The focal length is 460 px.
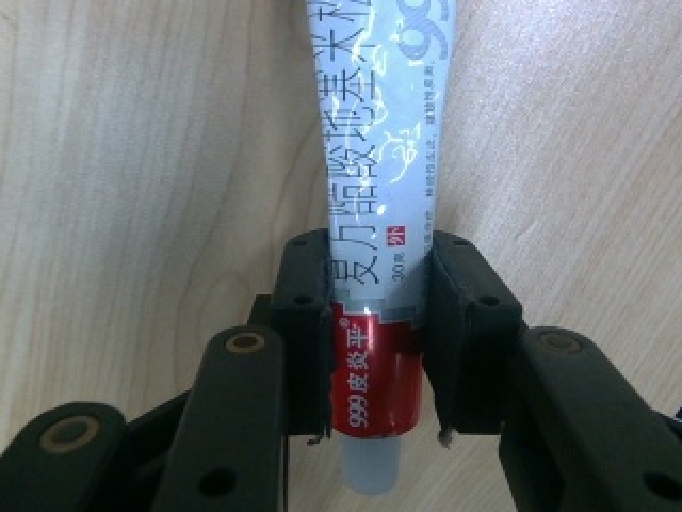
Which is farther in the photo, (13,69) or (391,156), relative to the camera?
(13,69)

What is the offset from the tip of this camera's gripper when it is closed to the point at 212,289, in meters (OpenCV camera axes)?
(-0.040, 0.001, 0.003)

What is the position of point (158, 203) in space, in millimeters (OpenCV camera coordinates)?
(-44, -13, 110)

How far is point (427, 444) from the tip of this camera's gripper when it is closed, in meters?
0.052

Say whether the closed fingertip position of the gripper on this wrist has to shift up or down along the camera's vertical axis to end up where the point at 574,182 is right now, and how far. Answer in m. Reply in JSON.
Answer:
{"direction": "up", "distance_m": 0.025}

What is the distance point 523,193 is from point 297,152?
0.053 m

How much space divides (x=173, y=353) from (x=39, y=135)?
0.203 feet

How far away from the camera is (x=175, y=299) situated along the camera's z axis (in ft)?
0.386

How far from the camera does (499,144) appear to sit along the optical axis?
10.5cm

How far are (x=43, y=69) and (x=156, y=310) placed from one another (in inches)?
2.41

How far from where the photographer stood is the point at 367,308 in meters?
0.085

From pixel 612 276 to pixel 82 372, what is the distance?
5.54 inches

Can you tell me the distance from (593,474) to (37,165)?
123 mm

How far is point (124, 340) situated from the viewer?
0.122 meters

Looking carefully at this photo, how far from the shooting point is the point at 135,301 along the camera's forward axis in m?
0.118

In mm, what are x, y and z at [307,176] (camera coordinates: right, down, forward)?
(-8, -19, 107)

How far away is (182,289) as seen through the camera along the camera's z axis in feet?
0.383

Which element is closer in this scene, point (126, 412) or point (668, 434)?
point (668, 434)

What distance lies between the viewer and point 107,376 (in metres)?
0.125

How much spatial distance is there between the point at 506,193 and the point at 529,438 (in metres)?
0.058

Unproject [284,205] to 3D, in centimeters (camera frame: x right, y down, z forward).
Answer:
(-1.3, -1.2, 11.0)

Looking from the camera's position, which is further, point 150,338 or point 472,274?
point 150,338

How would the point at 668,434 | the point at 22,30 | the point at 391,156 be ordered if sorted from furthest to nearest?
the point at 22,30
the point at 391,156
the point at 668,434

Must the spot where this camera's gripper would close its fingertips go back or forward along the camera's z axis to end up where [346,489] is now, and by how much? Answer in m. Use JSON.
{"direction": "forward", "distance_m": 0.022}

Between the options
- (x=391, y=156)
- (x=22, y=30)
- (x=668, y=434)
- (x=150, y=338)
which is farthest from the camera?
(x=150, y=338)

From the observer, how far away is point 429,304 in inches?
3.48

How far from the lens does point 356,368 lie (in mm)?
88
